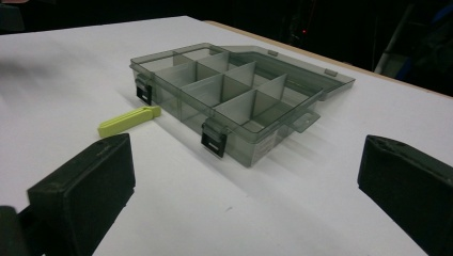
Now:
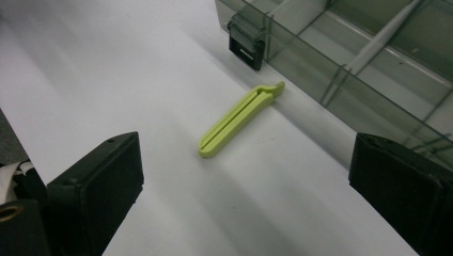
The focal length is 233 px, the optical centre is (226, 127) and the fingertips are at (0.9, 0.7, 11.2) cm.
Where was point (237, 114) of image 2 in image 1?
[127, 116]
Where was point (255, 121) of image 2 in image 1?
[140, 125]
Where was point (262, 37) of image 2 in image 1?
[150, 84]
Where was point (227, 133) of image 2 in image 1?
[118, 122]
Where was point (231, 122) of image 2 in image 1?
[121, 119]
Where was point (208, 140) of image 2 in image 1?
[105, 124]
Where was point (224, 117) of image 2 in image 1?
[118, 116]
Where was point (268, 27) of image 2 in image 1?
[153, 78]
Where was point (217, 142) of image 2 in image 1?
[110, 124]
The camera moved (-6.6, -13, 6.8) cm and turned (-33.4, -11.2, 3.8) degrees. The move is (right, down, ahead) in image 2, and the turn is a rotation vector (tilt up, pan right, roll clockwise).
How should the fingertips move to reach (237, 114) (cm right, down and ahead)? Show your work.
Match in image 1: (127, 116)
Lens distortion: small
Without the rotation = (127, 116) rotated by (33.4, 11.2, -3.8) degrees = (158, -29)
Parallax in y = -29 - 114 = -143 px
Pixels from centre = -29 - 127 = -156 px
Depth = (focal length * move down - pixels from centre * move ahead) / parallax = (233 * (-13) - (-156) * 6.8) / (-143) = (-3029 - (-1060.8)) / (-143) = -1968.2 / (-143) = 13.8 cm
Right of the camera = (x - centre x) * depth / focal length = (237 - 226) * 13.8 / 233 = 0.7 cm
Down from the camera = (y - centre y) * depth / focal length = (114 - 127) * 13.8 / 233 = -0.8 cm
From the fingertips = (right, down, depth) - fingertips = (0.7, -0.8, 13.8) - (0.9, 0.7, 11.2) = (-0.2, -1.5, 2.6) cm
Between the fingers? no
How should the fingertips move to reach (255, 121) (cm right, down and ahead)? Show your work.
Match in image 1: (140, 125)
Lens distortion: small
Without the rotation = (140, 125) rotated by (33.4, 11.2, -3.8) degrees = (174, -19)
Parallax in y = -19 - 121 = -140 px
Pixels from centre = -19 - 127 = -146 px
Depth = (focal length * move down - pixels from centre * move ahead) / parallax = (233 * (-13) - (-146) * 6.8) / (-140) = (-3029 - (-992.8)) / (-140) = -2036.2 / (-140) = 14.5 cm
Right of the camera = (x - centre x) * depth / focal length = (255 - 226) * 14.5 / 233 = 1.8 cm
Down from the camera = (y - centre y) * depth / focal length = (121 - 127) * 14.5 / 233 = -0.4 cm
From the fingertips = (right, down, depth) - fingertips = (1.8, -0.4, 14.5) - (0.9, 0.7, 11.2) = (0.9, -1.1, 3.3) cm
Between the fingers? no
